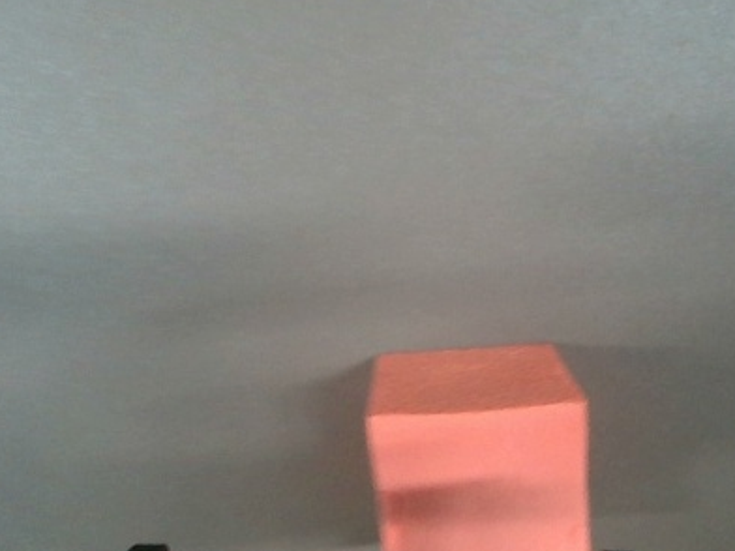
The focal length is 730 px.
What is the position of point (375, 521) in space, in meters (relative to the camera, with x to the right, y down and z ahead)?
(0.003, 0.088, 0.254)

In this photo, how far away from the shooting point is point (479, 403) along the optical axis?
0.19m

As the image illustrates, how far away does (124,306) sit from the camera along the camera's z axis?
0.25 meters

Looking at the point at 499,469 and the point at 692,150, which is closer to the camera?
the point at 499,469

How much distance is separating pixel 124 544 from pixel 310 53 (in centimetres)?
18.2

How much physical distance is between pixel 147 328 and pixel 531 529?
0.462ft

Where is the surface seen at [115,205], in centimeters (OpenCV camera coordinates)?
(-8.0, -2.2, 24.2)

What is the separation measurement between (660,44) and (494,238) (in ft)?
0.26

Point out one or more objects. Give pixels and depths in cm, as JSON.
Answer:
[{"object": "orange block", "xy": [477, 475], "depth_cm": 18.5}]

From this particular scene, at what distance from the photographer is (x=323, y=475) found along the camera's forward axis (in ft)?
0.83

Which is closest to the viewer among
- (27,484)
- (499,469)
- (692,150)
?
(499,469)

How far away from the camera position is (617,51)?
22.1 centimetres

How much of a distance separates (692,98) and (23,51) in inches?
8.17

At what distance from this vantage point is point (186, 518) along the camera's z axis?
0.26 meters

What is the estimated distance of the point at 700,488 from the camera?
0.799ft

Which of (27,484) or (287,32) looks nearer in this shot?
(287,32)

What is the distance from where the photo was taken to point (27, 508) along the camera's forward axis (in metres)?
0.26

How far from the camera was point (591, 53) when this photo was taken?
0.729 ft
